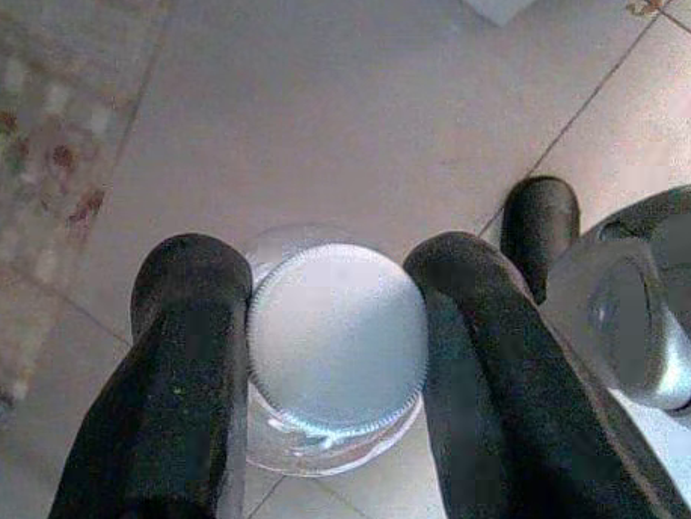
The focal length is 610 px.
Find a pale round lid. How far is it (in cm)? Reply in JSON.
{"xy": [337, 314], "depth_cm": 9.0}
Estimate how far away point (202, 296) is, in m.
0.081
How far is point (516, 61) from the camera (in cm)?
57.3
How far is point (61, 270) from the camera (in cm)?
71.7
